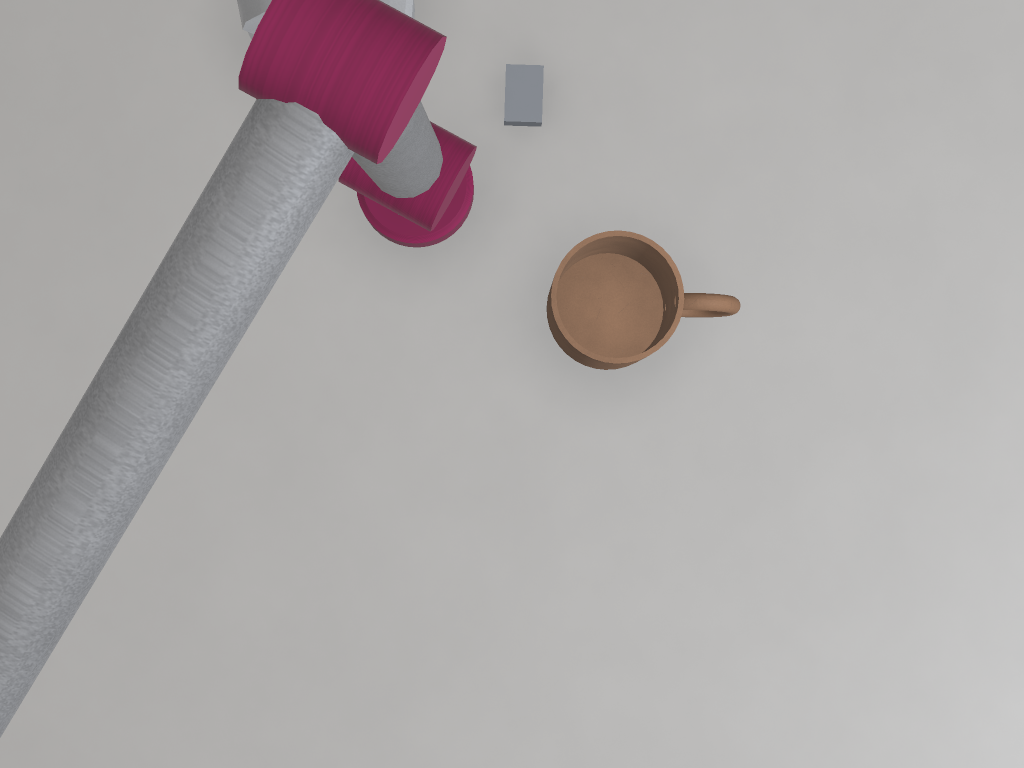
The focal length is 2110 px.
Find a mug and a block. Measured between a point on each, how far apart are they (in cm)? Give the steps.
Mug: pixel (622, 300), depth: about 127.3 cm
Block: pixel (523, 95), depth: about 126.2 cm
Gap across the image: about 13.6 cm
Depth gap = 127.3 - 126.2 = 1.1 cm
Straight-line distance = sqrt(gap across the image^2 + depth gap^2) = sqrt(13.6^2 + 1.1^2) = 13.6 cm
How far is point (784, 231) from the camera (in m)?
1.279
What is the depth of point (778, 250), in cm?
127.8
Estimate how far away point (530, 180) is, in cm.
127.9
